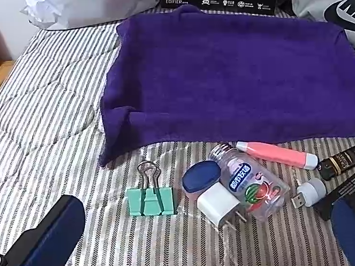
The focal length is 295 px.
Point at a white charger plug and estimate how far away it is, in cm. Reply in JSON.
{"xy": [217, 204], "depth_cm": 24.4}
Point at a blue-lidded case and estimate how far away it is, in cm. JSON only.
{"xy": [200, 175], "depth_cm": 25.3}
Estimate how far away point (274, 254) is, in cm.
23.5
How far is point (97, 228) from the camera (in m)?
0.242
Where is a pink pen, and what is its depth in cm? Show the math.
Position in the image: (275, 155)
Edge pixels: (236, 145), (317, 163)
Apparent size = √((317 − 236)² + (163 − 145)²) = 83 px
Physical size ≈ 8.9 cm
Depth = focal length × physical size ÷ apparent size = 295 × 8.9 ÷ 83 = 31.6 cm
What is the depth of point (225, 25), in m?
0.435
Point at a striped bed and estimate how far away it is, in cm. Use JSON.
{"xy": [69, 116], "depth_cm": 33.0}
